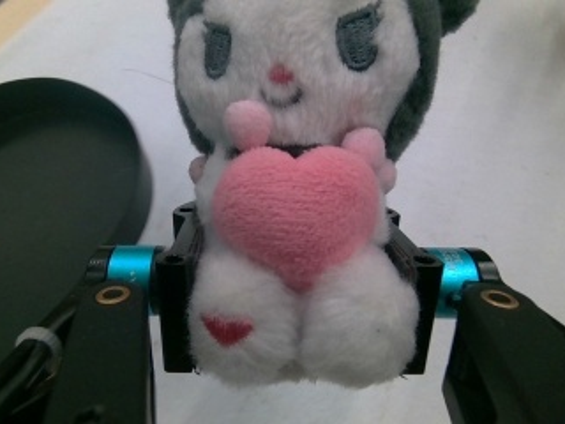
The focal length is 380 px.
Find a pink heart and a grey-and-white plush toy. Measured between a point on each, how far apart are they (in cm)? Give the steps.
Pink heart: at (295, 212), depth ≈ 5.2 cm
Grey-and-white plush toy: at (295, 188), depth ≈ 5.3 cm
Offset across the image ≈ 0.3 cm
Depth offset = 5.3 - 5.2 = 0.1 cm
Distance = √(offset across the image² + depth offset²) = √(0.3² + 0.1²) = 0.3 cm
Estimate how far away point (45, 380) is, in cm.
6.2
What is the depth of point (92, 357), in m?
0.056
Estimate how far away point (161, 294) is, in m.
0.082
